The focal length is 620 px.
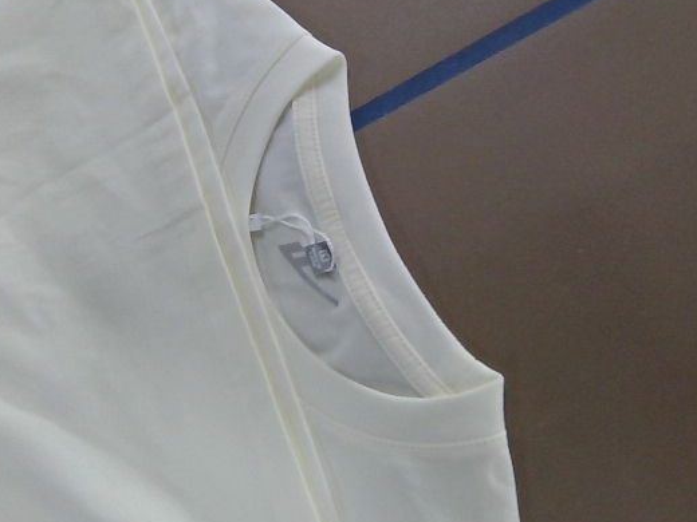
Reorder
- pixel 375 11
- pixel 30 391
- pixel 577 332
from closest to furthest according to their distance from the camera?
1. pixel 577 332
2. pixel 375 11
3. pixel 30 391

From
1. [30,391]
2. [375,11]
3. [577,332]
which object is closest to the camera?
[577,332]

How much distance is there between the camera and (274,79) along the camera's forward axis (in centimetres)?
29.2

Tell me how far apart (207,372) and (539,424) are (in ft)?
0.493

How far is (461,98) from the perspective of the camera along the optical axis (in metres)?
0.281

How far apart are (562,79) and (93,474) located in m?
0.288

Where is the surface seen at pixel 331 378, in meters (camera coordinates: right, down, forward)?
(-0.007, 0.052, 0.279)

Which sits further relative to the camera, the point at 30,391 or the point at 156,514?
the point at 30,391

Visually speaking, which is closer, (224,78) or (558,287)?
(558,287)

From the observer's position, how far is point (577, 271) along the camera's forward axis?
26.3 centimetres

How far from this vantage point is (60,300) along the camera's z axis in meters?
0.321

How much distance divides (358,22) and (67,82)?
0.160 metres

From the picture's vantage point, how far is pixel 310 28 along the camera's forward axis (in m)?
0.303

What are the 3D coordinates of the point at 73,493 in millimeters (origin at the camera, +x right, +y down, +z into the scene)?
(-133, 113, 311)

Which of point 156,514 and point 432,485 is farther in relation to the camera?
point 156,514

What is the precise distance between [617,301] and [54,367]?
27.0cm

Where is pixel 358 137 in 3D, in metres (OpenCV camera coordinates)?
(0.005, -0.059, 0.293)

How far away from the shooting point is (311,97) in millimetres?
287

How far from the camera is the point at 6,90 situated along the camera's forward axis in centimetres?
34.8

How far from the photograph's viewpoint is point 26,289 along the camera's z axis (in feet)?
1.076

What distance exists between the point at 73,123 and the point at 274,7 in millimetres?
123

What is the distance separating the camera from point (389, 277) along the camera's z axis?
10.77 inches

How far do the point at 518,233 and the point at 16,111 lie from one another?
0.901 feet
